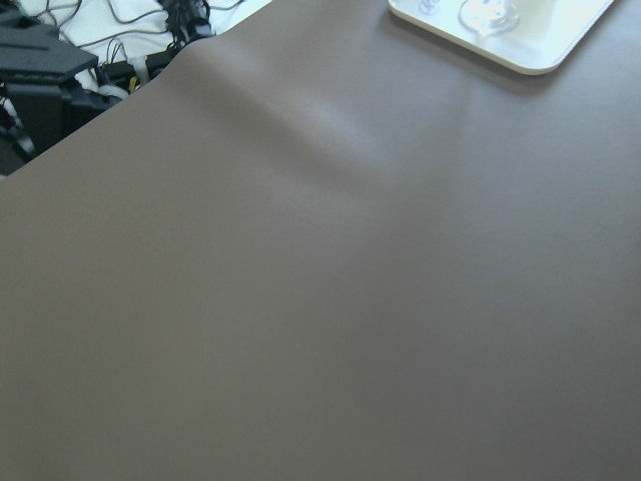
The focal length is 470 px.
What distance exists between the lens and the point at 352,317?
385mm

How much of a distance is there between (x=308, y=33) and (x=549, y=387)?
473 millimetres

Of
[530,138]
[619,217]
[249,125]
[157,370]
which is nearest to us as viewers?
[157,370]

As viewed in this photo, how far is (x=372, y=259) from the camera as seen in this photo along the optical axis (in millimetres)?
413

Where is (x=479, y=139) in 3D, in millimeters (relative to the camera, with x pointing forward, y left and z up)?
(477, -162, 106)

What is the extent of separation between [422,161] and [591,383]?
0.798 feet

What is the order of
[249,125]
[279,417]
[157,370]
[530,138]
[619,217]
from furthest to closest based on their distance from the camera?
[249,125] > [530,138] > [619,217] > [157,370] > [279,417]

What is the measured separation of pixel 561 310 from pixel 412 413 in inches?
5.99

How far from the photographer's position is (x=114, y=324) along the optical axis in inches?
15.38

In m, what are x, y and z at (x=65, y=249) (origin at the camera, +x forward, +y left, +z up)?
(0.430, 0.236, -0.005)

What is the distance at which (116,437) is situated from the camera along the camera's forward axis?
0.35 metres

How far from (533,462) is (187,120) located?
0.46 meters

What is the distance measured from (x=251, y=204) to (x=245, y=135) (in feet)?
0.31

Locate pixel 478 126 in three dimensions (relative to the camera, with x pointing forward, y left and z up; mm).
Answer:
(485, -164, 121)

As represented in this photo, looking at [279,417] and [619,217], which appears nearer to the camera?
[279,417]

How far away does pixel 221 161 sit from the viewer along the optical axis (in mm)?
484

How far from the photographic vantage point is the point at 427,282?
399mm

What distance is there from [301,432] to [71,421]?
0.18m

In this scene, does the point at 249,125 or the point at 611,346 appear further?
the point at 249,125

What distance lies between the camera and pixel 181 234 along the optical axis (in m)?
0.44

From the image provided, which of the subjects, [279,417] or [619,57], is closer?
[279,417]

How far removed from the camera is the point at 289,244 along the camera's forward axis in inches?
16.78

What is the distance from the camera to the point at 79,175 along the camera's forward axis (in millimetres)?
480
